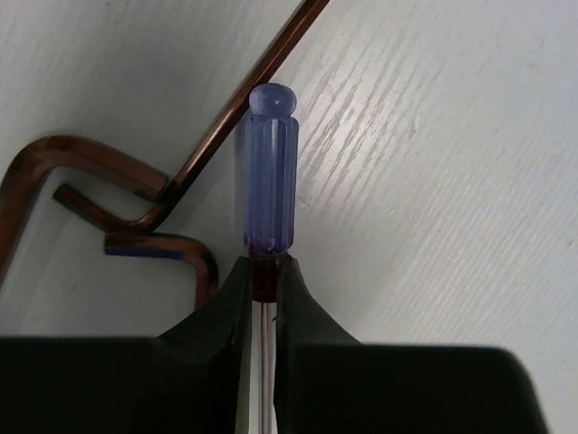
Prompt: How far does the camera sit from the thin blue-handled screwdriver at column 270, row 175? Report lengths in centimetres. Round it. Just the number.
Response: 13

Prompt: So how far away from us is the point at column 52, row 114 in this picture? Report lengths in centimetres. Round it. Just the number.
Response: 13

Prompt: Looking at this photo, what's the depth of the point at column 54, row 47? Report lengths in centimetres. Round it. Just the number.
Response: 13

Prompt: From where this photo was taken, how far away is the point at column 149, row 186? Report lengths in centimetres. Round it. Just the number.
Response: 14

